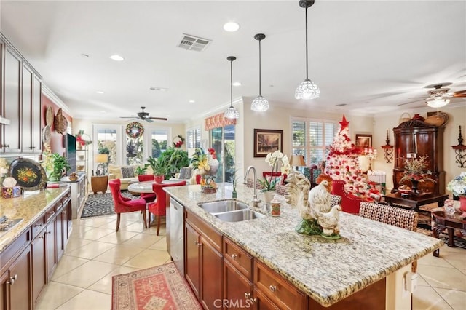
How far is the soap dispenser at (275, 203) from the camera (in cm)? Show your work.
Edge pixels: (275, 193), (275, 216)
True span ≈ 18.4 cm
Span in pixels = 216 − 193 = 23 px
Focal length ≈ 230 px
Depth = focal length × true span / span in pixels = 230 × 18.4 / 23 = 184.0 cm
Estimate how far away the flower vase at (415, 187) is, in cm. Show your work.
Edge pixels: (414, 178), (416, 194)
True span ≈ 32.1 cm
Span in pixels = √((416 − 414)² + (194 − 178)²) = 16 px
Depth = focal length × true span / span in pixels = 230 × 32.1 / 16 = 461.4 cm
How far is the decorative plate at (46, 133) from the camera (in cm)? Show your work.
Edge pixels: (46, 125), (46, 143)
True span ≈ 34.8 cm
Span in pixels = 143 − 125 = 18 px
Depth = focal length × true span / span in pixels = 230 × 34.8 / 18 = 444.7 cm
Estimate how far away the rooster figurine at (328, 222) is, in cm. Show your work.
Edge pixels: (335, 205), (335, 239)
True span ≈ 21.1 cm
Span in pixels = 239 − 205 = 34 px
Depth = focal length × true span / span in pixels = 230 × 21.1 / 34 = 142.7 cm
